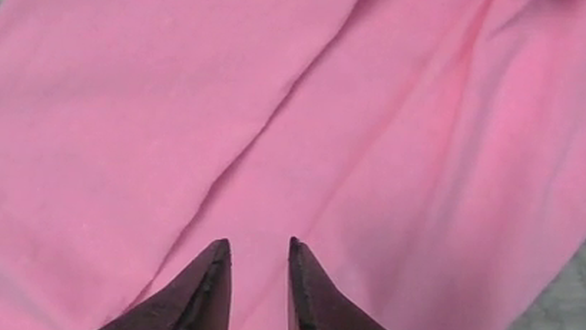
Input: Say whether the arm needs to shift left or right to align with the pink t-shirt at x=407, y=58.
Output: right
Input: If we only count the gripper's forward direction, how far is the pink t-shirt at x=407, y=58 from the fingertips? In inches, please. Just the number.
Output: 3.5
